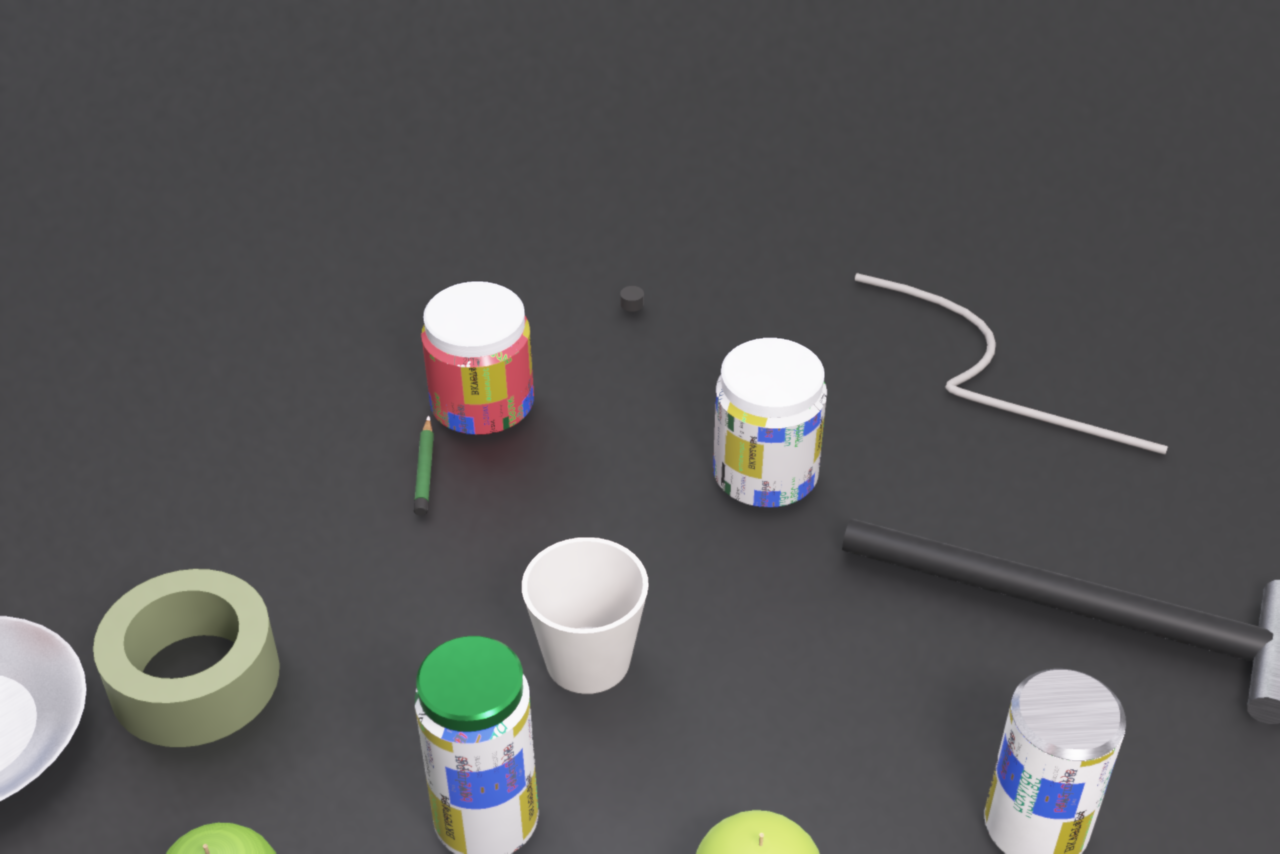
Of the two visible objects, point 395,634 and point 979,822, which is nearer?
point 979,822

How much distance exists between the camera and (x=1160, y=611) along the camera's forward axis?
1.147 metres

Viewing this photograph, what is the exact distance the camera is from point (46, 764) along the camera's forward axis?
106.0 cm

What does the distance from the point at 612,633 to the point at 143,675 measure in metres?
0.308

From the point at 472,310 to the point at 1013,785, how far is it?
54.6cm

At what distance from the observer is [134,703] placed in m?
1.071

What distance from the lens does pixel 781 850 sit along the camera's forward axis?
95.7 centimetres

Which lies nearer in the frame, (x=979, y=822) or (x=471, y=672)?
(x=471, y=672)

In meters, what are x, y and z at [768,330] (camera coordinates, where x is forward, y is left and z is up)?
(1.406, -0.109, 0.082)

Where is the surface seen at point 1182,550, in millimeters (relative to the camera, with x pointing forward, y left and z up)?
(1222, -401, -91)

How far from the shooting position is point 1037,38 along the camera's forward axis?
1753 mm

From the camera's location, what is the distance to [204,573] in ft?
3.754

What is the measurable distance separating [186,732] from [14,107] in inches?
33.20

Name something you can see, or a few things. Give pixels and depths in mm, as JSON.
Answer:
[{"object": "cap", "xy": [632, 298], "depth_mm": 1418}, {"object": "jar", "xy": [477, 358], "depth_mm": 1258}]

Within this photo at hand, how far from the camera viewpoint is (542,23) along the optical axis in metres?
1.778

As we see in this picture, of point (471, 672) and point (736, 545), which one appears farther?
point (736, 545)

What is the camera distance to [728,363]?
121.2 cm

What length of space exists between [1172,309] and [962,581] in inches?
15.39
